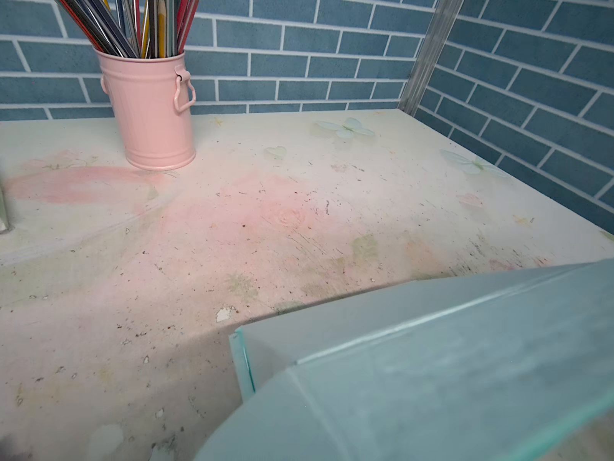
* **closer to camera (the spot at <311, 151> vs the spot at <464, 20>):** the spot at <311, 151>
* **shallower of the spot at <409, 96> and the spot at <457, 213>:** the spot at <457, 213>
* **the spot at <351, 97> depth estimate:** 66.7 centimeters
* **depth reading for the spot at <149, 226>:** 25.7 centimeters
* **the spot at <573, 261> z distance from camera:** 35.6 centimeters
